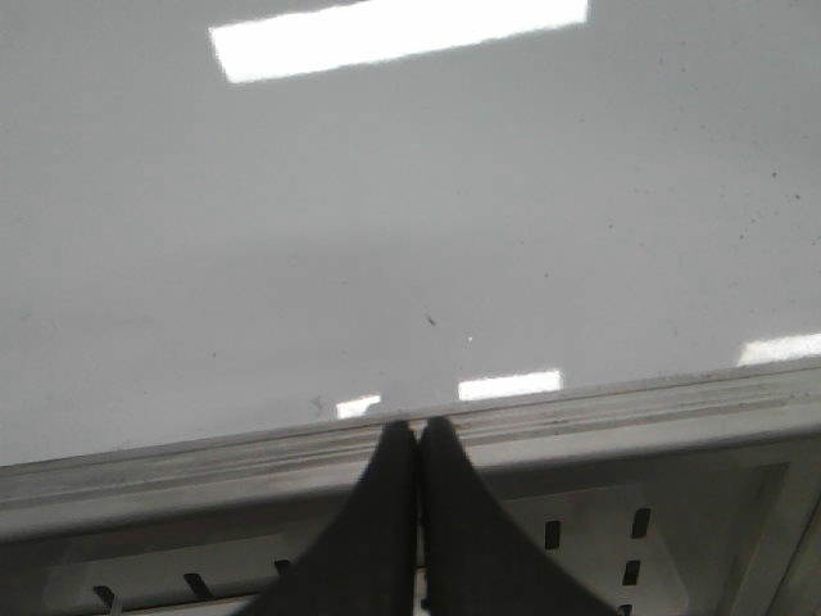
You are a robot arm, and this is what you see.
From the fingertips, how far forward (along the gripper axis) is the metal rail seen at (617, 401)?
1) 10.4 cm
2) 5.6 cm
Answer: 2) 5.6 cm
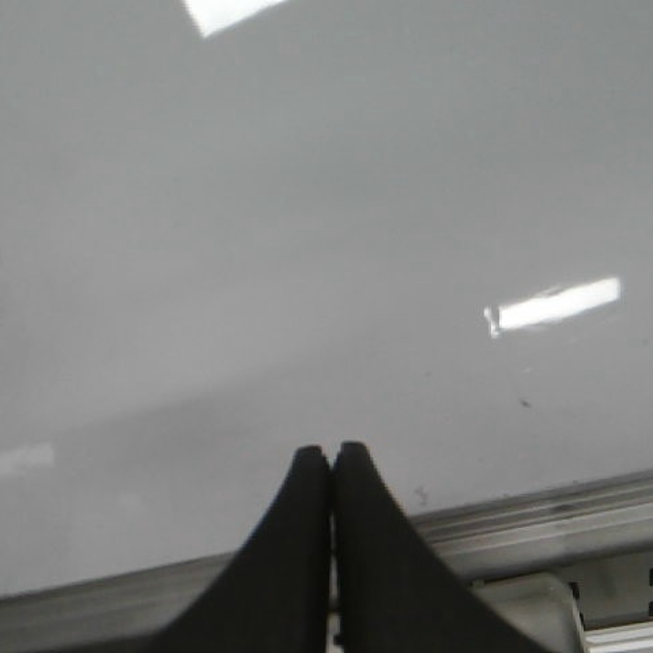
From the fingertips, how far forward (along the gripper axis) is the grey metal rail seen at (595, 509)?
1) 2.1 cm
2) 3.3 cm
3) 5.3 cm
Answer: 3) 5.3 cm
